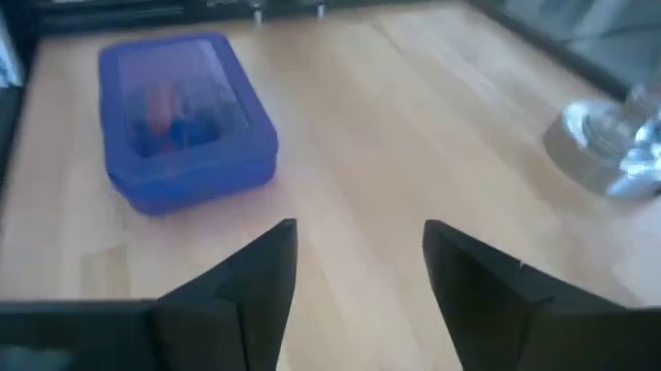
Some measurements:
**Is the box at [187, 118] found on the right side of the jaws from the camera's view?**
nope

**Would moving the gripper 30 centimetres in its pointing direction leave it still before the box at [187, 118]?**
nope

